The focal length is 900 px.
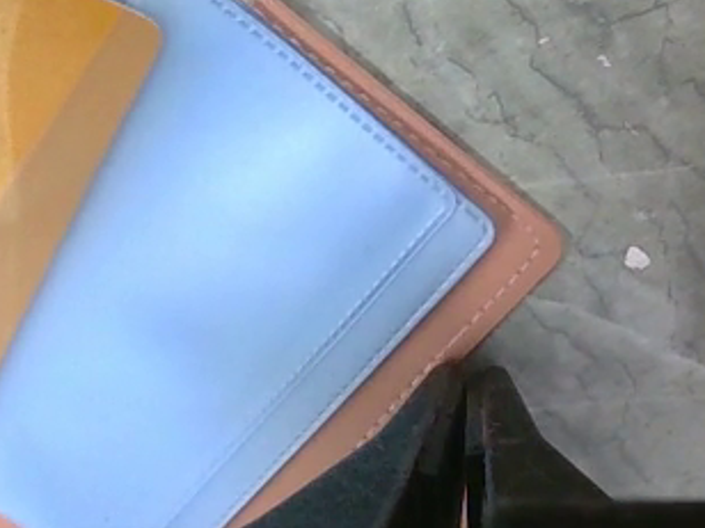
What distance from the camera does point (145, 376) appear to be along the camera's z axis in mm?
149

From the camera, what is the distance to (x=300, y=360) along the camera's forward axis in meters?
0.147

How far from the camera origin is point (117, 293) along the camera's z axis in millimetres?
143

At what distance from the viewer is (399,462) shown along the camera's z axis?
0.099 metres

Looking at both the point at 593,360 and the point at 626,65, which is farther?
the point at 593,360

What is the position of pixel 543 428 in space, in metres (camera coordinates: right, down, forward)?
(0.033, 0.029, 0.154)

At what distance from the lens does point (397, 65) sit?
5.11 inches

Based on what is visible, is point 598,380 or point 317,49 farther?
point 598,380

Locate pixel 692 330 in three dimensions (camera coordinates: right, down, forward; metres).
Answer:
(0.057, 0.011, 0.144)

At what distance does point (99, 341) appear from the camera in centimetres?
14.7

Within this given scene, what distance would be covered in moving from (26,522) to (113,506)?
15 mm

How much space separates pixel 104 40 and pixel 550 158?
0.064 metres

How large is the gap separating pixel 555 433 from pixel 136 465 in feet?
0.232

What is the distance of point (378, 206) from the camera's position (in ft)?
0.442

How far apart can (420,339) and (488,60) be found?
45 millimetres

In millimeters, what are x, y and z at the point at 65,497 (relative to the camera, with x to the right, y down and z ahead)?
(-47, 39, 160)

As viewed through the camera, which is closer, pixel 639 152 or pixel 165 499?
pixel 639 152

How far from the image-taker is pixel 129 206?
0.137 meters

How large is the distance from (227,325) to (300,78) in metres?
0.041

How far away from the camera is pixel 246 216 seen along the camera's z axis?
0.448 ft

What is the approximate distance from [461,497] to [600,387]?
2.72 inches
